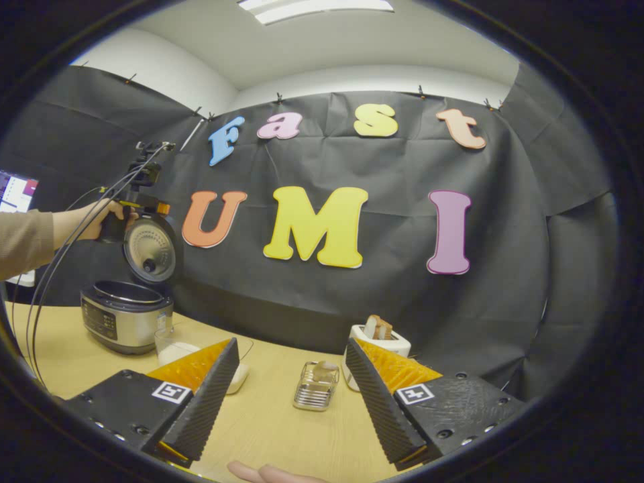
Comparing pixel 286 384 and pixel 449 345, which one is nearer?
pixel 286 384

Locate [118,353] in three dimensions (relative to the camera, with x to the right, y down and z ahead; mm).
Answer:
(-490, 304, 288)

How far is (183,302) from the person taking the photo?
795mm

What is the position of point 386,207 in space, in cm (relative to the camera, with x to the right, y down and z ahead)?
(21.6, -13.1, 71.2)

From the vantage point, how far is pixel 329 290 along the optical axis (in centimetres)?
68.6

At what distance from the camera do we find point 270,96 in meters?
1.145

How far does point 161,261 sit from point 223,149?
82.8 cm

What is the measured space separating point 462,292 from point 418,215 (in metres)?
0.318

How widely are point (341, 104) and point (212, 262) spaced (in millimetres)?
1052

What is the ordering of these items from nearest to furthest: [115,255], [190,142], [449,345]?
[449,345] → [115,255] → [190,142]

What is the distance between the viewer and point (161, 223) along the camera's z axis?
44.9 cm

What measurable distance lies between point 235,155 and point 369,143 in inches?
25.39

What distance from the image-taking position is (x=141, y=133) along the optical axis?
805mm

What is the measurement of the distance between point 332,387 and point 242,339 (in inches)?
18.17

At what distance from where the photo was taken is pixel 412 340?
2.039ft

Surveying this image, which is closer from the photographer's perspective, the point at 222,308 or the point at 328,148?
the point at 222,308

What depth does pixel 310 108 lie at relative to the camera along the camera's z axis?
96.7 centimetres

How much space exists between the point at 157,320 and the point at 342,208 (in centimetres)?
68.1

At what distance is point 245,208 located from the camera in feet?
2.818

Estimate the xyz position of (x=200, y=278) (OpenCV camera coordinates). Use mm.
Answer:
(-491, 165, 794)

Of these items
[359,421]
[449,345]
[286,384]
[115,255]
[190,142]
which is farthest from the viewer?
[190,142]

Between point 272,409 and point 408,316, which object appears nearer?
point 272,409

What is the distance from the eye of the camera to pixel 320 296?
68.7 cm
